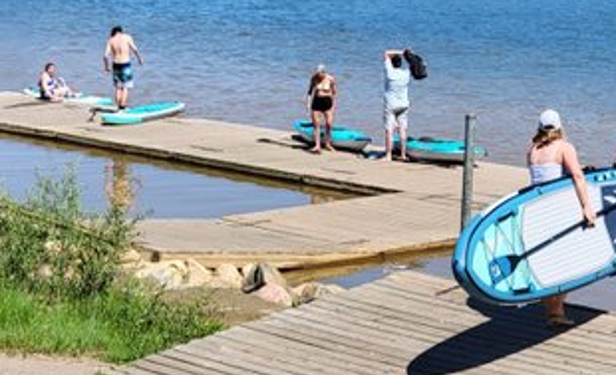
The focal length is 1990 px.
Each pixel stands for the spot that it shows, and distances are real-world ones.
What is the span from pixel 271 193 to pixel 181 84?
1478cm

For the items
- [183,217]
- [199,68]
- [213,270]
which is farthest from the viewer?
[199,68]

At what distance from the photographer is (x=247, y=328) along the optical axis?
1643cm

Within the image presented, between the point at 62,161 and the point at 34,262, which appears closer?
the point at 34,262

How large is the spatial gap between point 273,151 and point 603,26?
29397 mm

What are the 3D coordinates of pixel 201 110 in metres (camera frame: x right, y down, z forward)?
(-2.03, -1.48, 38.09)

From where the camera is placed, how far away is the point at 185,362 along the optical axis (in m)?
15.6

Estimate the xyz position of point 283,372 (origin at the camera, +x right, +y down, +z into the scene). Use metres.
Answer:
(-0.19, 1.43, 15.37)

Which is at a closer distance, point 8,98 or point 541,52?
point 8,98

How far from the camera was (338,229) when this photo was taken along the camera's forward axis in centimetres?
2386

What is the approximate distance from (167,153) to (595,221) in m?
13.9

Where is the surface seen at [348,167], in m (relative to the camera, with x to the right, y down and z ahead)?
(0.58, -0.28, 28.42)

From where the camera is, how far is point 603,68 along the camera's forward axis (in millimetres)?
46815

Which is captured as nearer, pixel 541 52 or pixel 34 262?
pixel 34 262

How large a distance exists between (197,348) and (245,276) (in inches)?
170

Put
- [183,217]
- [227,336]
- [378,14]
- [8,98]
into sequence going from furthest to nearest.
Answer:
[378,14], [8,98], [183,217], [227,336]

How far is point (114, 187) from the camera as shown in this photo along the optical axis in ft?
93.3

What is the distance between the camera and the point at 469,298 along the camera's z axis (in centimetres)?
1690

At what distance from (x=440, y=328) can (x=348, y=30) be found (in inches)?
1555

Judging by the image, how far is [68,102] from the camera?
35.4 m

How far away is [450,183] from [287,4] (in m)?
36.9

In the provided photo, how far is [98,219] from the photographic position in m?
19.4

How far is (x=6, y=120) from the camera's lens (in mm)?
33527
